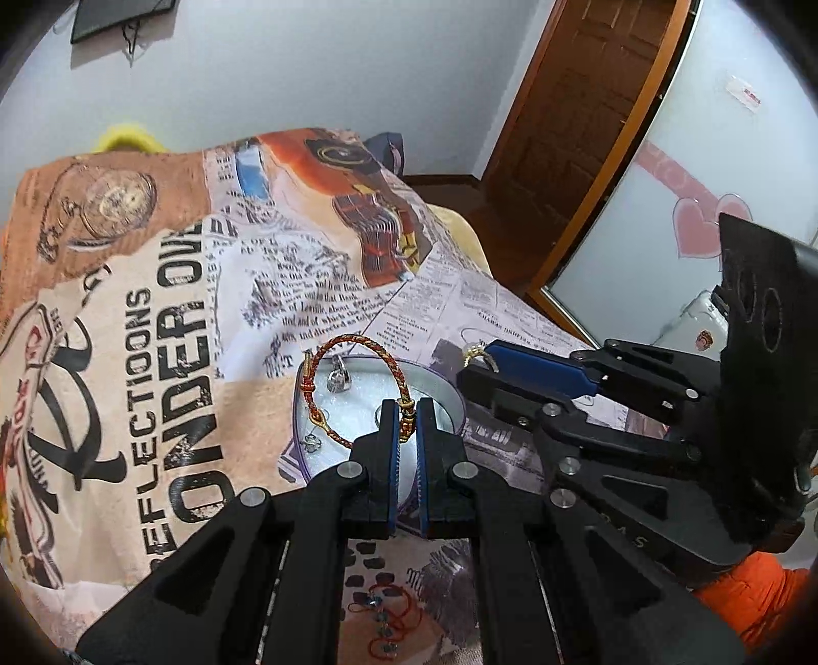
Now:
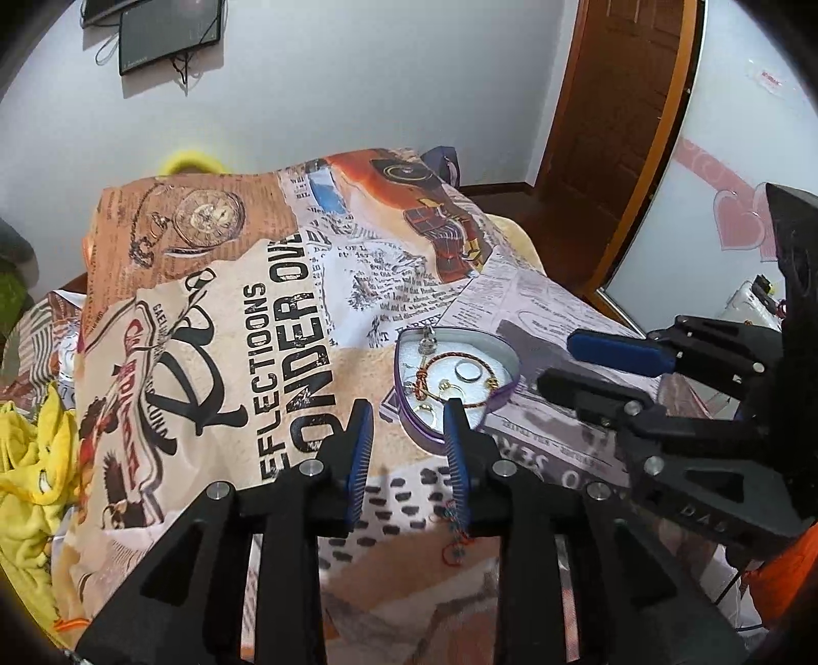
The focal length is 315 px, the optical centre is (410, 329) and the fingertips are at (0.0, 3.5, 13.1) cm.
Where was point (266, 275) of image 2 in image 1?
[153, 278]
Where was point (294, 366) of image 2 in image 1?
[174, 403]
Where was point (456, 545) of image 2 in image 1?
[384, 640]
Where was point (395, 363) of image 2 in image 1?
[294, 403]
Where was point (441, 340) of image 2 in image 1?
[357, 371]
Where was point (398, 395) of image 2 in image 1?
[297, 448]
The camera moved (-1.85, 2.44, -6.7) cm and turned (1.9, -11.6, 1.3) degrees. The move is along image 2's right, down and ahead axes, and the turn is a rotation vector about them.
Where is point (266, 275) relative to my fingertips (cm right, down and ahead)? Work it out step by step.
In image 1: (153, 278)
Lens distortion: too large to triangulate
Depth by eye ≈ 29.2 cm
Right of the camera ≈ -14.5 cm
Down from the camera ≈ -5.4 cm
From the fingertips = (right, down, depth) − fingertips = (-14.5, -5.4, 29.2) − (0.0, 3.5, 13.1) = (-14.5, -8.9, 16.1) cm
Between the fingers? no
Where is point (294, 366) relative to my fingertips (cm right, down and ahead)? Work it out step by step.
In image 1: (174, 403)
Lens distortion: too large to triangulate
Depth by eye ≈ 24.3 cm
Right of the camera ≈ -9.4 cm
Down from the camera ≈ 2.9 cm
From the fingertips = (right, down, depth) − fingertips = (-9.4, 2.9, 24.3) − (0.0, 3.5, 13.1) = (-9.4, -0.6, 11.2) cm
Between the fingers? no
